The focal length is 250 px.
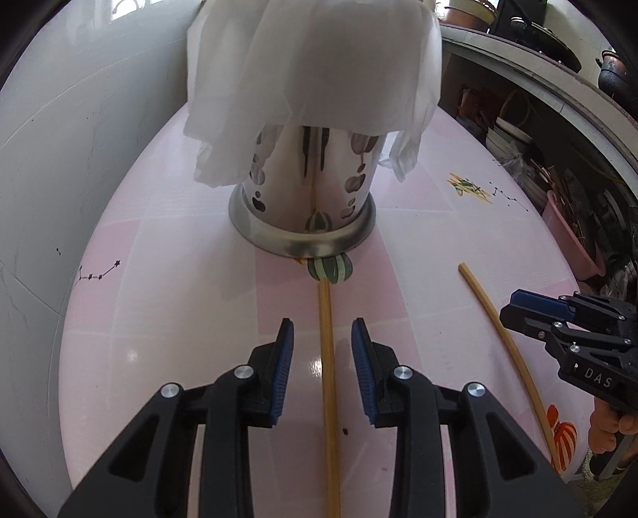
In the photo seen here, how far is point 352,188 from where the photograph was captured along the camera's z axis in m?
0.138

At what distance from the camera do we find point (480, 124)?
2.205ft

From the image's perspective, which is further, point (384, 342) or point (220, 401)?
point (384, 342)

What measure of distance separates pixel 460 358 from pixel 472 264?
0.294 ft

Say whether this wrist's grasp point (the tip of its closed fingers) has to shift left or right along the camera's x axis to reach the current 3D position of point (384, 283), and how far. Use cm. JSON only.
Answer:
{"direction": "right", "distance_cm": 4.5}

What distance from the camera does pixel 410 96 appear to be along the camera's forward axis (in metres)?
0.081

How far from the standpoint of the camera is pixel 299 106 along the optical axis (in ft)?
0.242

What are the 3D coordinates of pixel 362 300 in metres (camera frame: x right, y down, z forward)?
(0.027, 0.020, 0.155)

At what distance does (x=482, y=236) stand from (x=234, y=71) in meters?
0.250

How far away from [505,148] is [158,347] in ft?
3.009

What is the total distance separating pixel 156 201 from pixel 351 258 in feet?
0.577

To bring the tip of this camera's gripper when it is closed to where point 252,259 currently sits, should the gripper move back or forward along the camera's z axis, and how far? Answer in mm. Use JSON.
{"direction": "forward", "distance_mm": 30}

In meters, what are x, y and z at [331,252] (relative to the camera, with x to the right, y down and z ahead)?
(0.009, -0.011, 0.168)

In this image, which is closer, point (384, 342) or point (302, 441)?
point (302, 441)

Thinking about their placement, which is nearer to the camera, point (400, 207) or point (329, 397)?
point (329, 397)

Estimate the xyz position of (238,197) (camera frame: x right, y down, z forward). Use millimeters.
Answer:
(-63, -55, 179)

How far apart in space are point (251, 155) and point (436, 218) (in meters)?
0.182

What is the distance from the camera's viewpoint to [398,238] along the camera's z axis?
0.621ft

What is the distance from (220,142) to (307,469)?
0.517 feet

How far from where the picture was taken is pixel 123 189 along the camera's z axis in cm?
18.2

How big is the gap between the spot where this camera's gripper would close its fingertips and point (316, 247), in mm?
60

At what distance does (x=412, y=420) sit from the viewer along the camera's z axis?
0.056 meters

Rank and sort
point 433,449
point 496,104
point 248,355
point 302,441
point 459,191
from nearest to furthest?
point 433,449
point 302,441
point 248,355
point 459,191
point 496,104

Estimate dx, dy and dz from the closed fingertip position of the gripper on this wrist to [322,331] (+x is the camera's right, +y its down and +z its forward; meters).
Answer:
(0.002, 0.002, 0.009)

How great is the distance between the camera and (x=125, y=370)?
0.339 feet

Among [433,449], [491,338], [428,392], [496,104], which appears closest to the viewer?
[433,449]

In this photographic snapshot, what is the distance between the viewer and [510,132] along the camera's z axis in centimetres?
52.3
